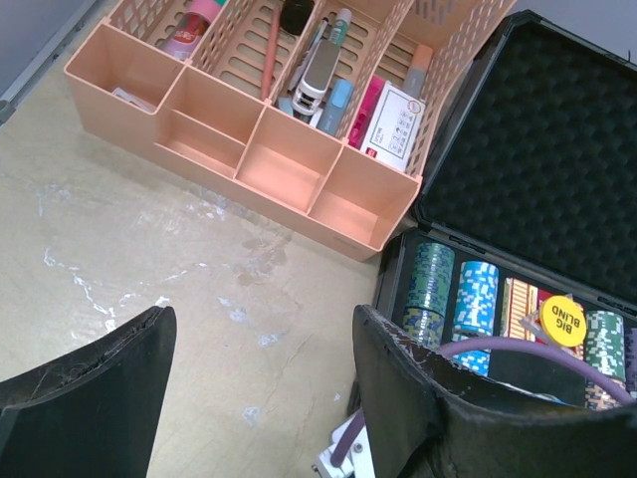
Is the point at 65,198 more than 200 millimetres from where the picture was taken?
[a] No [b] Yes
[b]
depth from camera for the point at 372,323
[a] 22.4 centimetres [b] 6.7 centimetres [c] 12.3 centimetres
[c]
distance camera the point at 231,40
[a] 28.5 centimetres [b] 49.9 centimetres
[b]
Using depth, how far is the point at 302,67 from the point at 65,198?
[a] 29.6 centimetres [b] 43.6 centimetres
[a]
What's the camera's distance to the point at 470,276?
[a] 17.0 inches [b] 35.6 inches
[a]
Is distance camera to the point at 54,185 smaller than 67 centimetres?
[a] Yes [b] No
[a]
